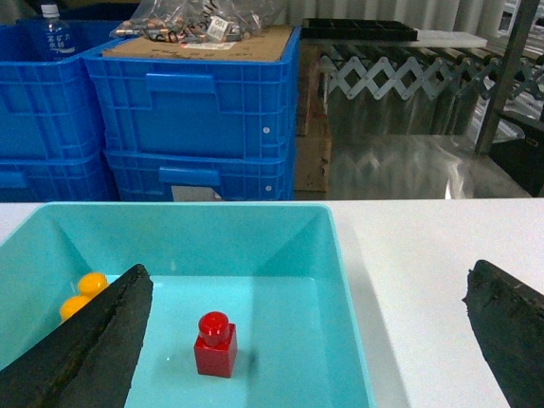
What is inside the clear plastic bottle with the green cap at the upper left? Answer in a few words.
The bottle's cap is white, not green.
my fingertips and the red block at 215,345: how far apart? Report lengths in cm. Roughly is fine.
Approx. 26cm
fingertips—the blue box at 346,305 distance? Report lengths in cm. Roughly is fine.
Approx. 21cm
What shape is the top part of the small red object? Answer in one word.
Round
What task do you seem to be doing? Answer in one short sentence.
You seem to be picking up or placing small objects in a light teal bin.
